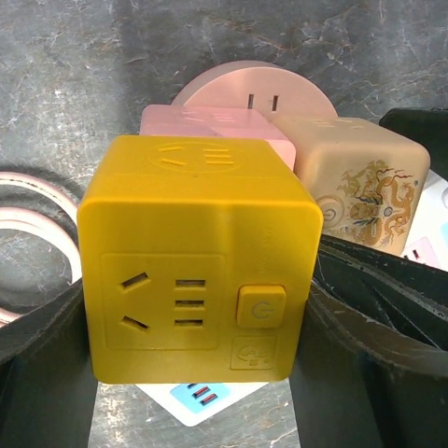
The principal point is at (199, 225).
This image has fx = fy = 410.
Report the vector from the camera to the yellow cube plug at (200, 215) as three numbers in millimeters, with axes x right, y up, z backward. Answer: (0, 2, -94)
